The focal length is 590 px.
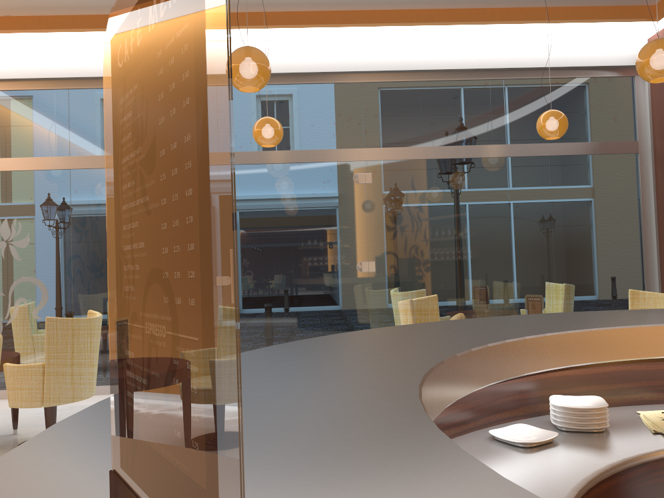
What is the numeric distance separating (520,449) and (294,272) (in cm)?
520

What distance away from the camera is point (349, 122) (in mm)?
6696

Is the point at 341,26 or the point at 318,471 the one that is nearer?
the point at 318,471

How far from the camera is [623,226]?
6.77 meters

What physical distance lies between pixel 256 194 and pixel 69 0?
263 cm

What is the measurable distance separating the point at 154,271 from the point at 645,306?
5521 millimetres

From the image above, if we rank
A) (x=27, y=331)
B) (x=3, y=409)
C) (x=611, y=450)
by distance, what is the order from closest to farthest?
(x=611, y=450)
(x=3, y=409)
(x=27, y=331)

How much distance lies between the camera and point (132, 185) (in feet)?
1.41

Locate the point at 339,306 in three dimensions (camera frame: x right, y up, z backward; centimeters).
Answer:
(9, -65, -662)

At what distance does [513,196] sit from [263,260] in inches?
116

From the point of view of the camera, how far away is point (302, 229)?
6636 mm

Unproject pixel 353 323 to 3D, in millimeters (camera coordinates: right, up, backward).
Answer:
(239, -840, -6623)

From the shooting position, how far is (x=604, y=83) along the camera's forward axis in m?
6.82

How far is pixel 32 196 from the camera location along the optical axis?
6.54 meters

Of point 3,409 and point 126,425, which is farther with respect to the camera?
point 3,409

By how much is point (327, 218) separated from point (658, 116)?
3.89 m

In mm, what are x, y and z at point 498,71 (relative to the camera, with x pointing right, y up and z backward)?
(1912, 2039, -6770)

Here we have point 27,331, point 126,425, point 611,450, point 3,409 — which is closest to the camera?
point 126,425

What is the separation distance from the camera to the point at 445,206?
670 centimetres

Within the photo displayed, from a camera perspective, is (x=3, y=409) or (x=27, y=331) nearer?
(x=3, y=409)

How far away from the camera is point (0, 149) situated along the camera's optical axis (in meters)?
6.54

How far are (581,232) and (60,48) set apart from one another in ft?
20.3

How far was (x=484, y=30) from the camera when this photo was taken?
258 inches
